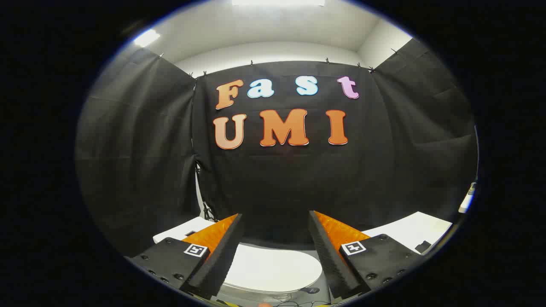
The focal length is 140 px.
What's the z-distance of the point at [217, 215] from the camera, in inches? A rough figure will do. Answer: 50 in, roughly.
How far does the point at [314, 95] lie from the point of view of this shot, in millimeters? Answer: The point at [314, 95] sits about 1034 mm away.
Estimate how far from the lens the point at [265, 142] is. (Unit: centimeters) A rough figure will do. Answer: Its depth is about 108 cm.
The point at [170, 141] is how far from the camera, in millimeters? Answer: The camera is 936 mm from the point at [170, 141].
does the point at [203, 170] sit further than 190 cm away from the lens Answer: no
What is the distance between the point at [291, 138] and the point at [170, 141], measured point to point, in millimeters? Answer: ~1033 mm
